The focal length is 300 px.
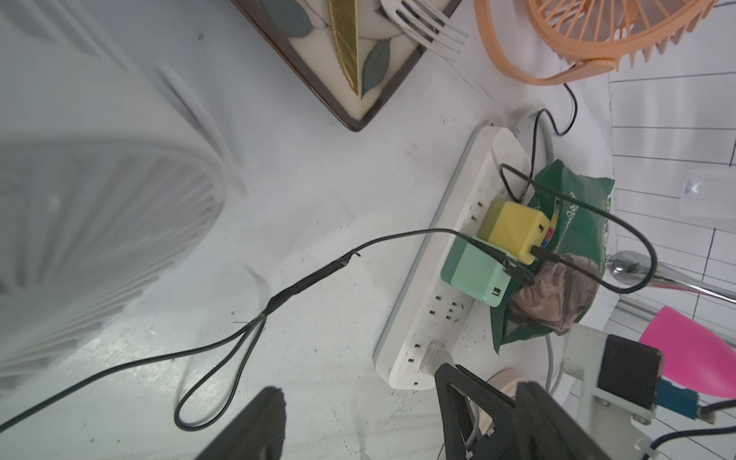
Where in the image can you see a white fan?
(59,215)

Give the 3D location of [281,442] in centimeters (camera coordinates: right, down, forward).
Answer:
(-2.7, 6.2, 9.7)

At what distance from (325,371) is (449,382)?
10.0cm

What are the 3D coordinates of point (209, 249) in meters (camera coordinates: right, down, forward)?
(-0.089, 0.010, 0.175)

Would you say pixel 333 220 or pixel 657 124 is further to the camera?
pixel 657 124

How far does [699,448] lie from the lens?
0.56 metres

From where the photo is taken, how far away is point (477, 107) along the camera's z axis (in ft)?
0.89

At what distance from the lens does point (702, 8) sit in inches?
6.97

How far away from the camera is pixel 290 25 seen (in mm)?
149

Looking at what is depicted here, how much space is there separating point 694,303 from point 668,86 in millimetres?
517

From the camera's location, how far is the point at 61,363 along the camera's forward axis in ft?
0.50

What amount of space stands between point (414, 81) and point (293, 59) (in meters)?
0.10

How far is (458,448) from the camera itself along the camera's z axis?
202mm

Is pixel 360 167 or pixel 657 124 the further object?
pixel 657 124

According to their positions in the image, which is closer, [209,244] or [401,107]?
[209,244]

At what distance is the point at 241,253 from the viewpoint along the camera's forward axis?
0.19m

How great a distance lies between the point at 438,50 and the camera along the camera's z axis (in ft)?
0.68

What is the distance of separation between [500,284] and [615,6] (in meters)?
0.21
